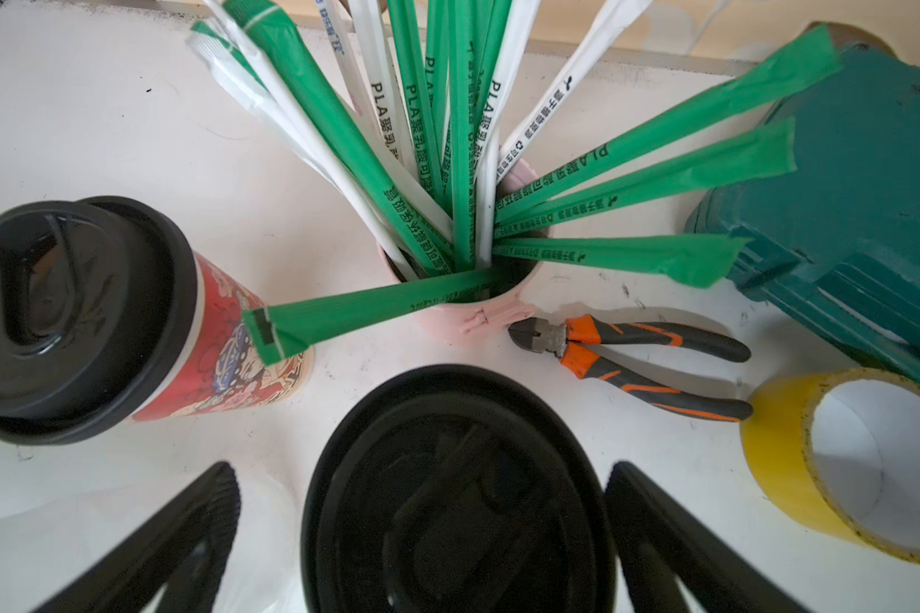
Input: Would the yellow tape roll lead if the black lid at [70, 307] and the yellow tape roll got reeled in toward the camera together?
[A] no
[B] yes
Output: [A]
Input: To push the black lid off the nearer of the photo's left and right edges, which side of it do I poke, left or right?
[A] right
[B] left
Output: [A]
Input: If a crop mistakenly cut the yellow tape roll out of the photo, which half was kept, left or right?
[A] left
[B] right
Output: [A]
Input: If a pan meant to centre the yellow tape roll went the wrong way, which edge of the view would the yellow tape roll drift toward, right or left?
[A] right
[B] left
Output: [A]
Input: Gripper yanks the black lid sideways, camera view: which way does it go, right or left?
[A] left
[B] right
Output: [B]
